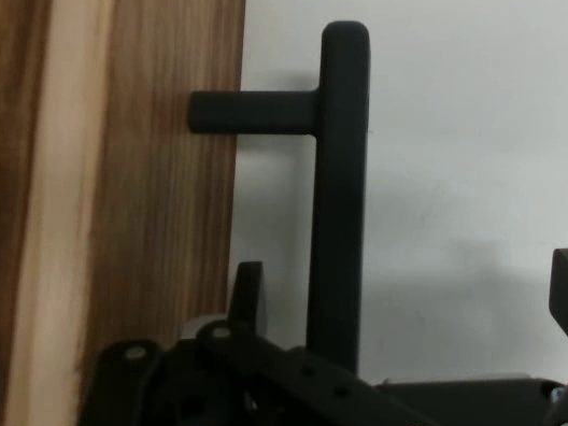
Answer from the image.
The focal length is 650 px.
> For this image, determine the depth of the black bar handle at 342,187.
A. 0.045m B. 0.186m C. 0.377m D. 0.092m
B. 0.186m
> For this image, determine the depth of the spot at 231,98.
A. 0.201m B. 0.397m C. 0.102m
A. 0.201m
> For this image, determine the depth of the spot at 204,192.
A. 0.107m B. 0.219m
B. 0.219m
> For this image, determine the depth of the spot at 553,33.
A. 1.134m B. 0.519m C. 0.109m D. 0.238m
D. 0.238m
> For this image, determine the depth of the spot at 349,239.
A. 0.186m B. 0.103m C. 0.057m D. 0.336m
A. 0.186m
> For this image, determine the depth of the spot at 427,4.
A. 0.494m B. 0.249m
B. 0.249m
